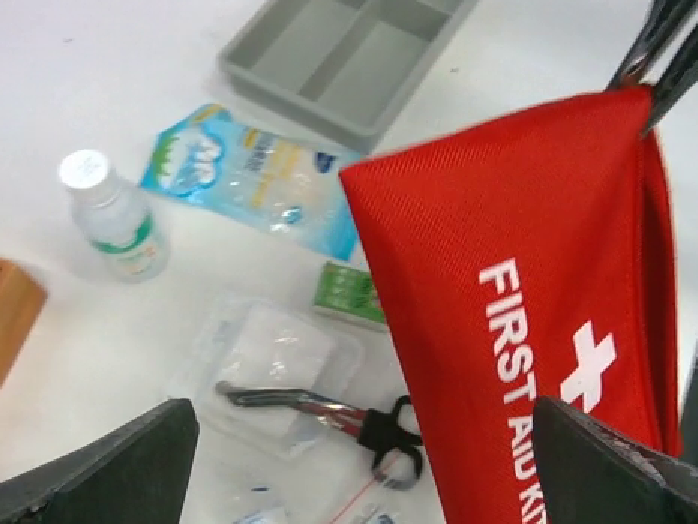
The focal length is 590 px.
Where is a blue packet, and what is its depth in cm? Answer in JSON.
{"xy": [275, 183], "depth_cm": 44.2}
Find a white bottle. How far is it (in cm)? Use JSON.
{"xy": [111, 213], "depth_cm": 35.4}
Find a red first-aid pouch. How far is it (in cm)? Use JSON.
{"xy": [518, 236], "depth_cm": 17.1}
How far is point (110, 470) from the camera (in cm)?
10.0
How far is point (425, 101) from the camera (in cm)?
49.3
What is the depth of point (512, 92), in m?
0.502
